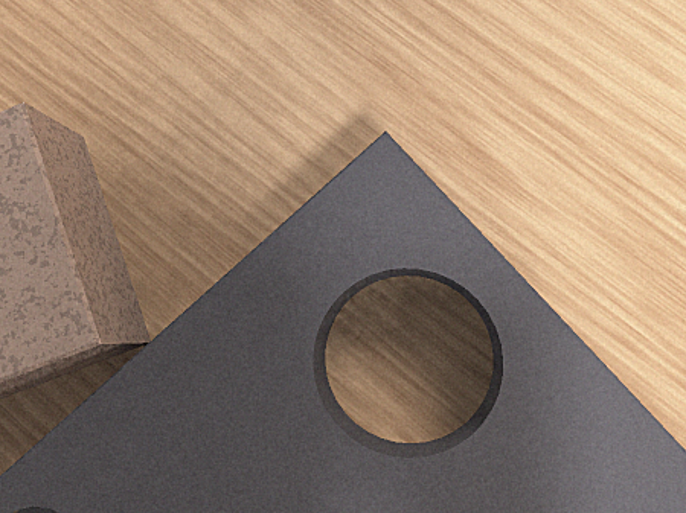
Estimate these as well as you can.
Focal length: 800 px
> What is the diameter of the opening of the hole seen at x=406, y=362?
About 3.8 cm
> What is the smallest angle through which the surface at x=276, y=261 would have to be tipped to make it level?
About 0 deg
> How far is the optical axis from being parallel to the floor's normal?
About 8 deg
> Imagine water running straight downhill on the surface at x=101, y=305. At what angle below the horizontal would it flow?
About 90 deg
